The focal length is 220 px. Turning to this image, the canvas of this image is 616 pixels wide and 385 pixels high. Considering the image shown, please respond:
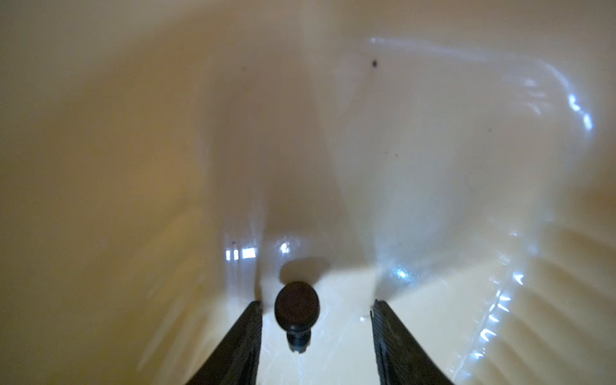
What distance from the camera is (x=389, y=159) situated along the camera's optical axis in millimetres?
76

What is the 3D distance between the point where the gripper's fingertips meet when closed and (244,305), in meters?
0.031

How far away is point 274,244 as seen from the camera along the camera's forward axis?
0.085 meters

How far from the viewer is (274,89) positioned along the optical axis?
0.210ft

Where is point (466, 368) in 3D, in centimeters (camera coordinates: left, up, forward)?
(-8.3, -9.3, 12.0)

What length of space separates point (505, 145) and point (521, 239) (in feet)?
0.145

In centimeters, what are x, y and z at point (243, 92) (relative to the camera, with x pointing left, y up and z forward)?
(2.2, 2.7, 6.4)

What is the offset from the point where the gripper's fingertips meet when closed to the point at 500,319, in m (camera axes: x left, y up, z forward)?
(-0.091, -0.009, 0.011)

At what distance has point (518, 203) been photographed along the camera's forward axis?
8.5cm

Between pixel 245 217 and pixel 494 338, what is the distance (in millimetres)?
134

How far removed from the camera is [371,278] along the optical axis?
0.095 m

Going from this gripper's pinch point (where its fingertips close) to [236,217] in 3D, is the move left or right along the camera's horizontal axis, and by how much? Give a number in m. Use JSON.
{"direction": "left", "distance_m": 0.029}

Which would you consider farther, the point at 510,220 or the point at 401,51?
the point at 510,220

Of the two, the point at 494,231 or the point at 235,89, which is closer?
the point at 235,89

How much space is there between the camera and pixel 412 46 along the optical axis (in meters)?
0.062

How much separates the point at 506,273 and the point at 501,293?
1.1 centimetres

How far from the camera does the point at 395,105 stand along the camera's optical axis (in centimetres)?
6.9

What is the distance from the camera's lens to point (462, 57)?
6.3 cm

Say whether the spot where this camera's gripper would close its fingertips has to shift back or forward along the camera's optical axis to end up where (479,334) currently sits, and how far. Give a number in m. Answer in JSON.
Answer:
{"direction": "forward", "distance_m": 0.018}

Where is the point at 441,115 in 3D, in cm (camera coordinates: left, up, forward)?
(-4.1, 2.3, 7.1)

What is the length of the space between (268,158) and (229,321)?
7.4cm

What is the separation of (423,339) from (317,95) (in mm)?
123

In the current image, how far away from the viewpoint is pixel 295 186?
0.250 feet

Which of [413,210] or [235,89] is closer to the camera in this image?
[235,89]
